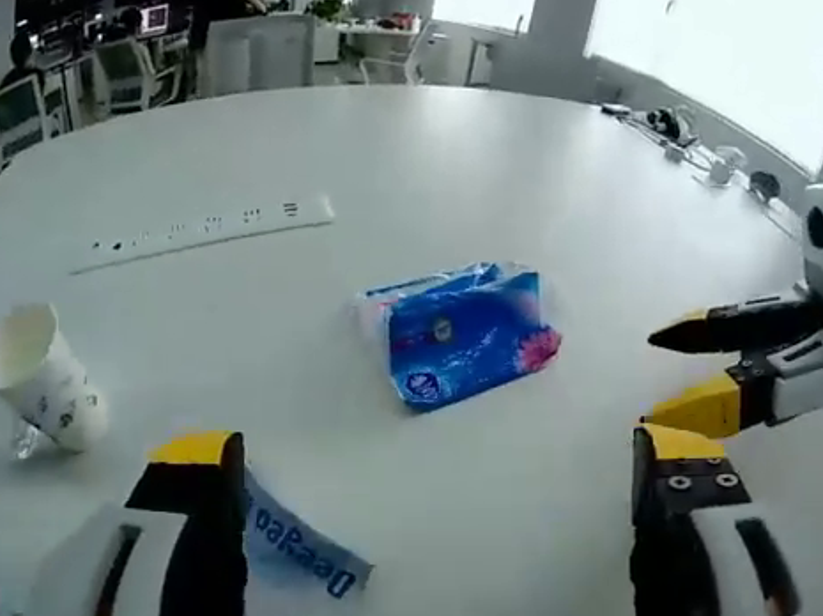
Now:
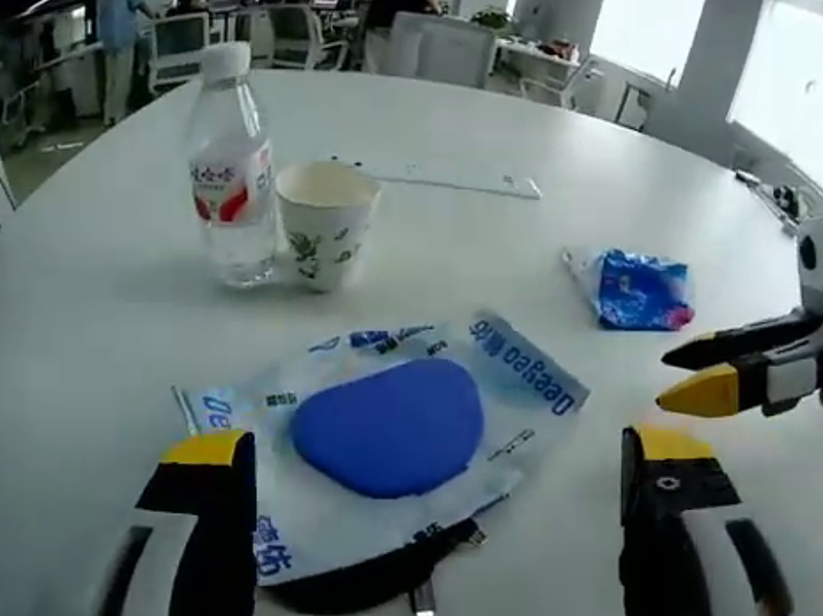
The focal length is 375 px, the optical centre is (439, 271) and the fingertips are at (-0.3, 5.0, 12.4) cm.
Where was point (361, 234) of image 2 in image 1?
[67, 392]
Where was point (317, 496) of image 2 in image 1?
out of view
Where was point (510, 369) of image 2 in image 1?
[264, 539]
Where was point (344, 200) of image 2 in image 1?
[25, 373]
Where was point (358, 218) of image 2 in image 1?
[50, 380]
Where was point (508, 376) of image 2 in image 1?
[265, 548]
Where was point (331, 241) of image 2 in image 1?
[43, 412]
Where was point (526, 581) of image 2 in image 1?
out of view
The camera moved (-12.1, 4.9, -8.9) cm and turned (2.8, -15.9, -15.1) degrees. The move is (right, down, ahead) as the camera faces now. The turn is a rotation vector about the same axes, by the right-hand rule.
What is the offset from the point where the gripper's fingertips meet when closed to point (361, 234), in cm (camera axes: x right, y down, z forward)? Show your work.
In image 1: (67, 392)
Lens distortion: too large to triangulate
Depth: about 26.1 cm
Right of the camera = (x - centre x) * depth / focal length = (361 - 439) * 26.1 / 375 = -5.4 cm
Down from the camera = (y - centre y) * depth / focal length = (234 - 271) * 26.1 / 375 = -2.6 cm
From the fingertips = (right, down, depth) - fingertips = (-5.4, -2.6, 26.1) - (-0.3, 5.0, 12.4) = (-5.1, -7.6, 13.7) cm
Between the fingers? no
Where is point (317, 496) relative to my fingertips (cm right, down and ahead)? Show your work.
In image 1: out of view, so can't triangulate
Depth: about 14.0 cm
Right of the camera: about -5.5 cm
Down from the camera: about 10.1 cm
From the fingertips = (right, down, depth) - fingertips = (-5.5, 10.1, 14.0) - (-0.3, 5.0, 12.4) = (-5.2, 5.1, 1.6) cm
Between the fingers? no
